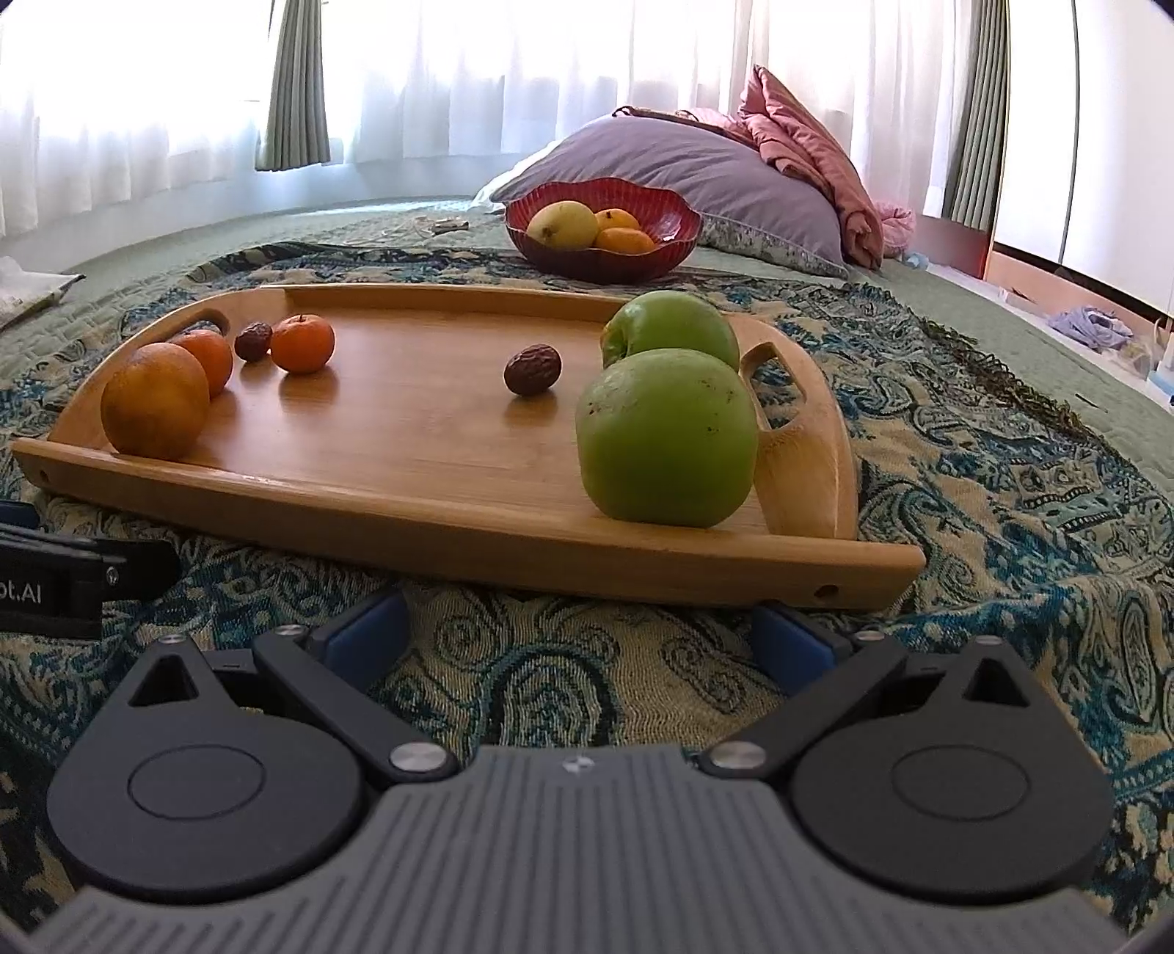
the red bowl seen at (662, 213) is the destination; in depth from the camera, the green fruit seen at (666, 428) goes farther
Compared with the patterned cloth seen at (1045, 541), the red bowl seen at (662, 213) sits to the left in the photo.
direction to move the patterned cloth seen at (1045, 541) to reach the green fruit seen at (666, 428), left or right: left
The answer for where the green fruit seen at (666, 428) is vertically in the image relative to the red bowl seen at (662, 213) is down.
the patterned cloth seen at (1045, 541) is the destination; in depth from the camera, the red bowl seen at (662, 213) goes closer
